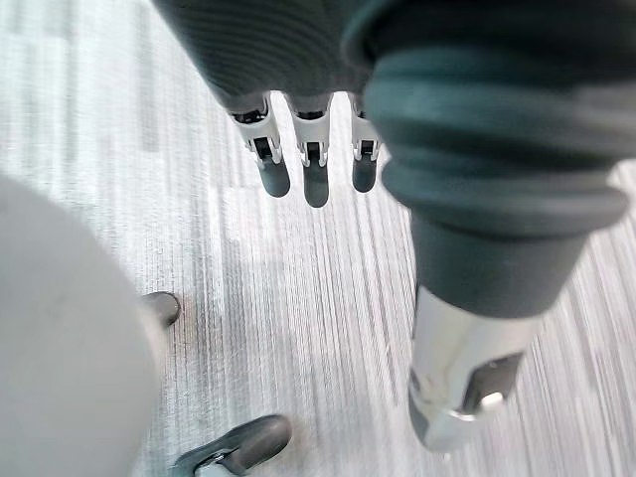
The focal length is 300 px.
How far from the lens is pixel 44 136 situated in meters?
0.50

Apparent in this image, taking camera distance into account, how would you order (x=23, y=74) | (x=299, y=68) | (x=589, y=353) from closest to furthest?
(x=299, y=68), (x=23, y=74), (x=589, y=353)

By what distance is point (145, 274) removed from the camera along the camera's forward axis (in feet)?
1.67

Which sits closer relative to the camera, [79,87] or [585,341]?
[79,87]

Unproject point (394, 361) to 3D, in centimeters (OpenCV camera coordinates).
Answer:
(13.9, 23.3, 61.4)

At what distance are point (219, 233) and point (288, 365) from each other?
0.28 meters

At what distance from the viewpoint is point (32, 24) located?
527 millimetres

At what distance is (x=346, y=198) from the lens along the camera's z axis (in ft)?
2.13

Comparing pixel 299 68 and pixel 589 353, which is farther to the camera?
pixel 589 353

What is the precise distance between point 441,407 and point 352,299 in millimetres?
539

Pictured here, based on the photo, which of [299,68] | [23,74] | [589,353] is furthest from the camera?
[589,353]

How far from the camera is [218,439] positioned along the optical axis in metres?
0.49

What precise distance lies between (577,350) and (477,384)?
101.6 centimetres

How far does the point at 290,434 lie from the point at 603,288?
1004mm

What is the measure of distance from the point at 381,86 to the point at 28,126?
2.312 feet

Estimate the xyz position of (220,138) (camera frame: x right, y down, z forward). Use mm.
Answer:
(-210, -215, 592)

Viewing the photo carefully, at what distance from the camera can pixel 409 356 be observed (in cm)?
62.8

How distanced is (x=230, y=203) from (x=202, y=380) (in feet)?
1.04

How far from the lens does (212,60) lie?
2.72 inches

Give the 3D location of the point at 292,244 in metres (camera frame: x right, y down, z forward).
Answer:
(-0.067, -0.005, 0.594)

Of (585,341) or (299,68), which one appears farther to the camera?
(585,341)

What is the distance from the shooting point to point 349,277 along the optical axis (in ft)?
2.02

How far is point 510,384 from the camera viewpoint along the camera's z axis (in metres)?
0.07
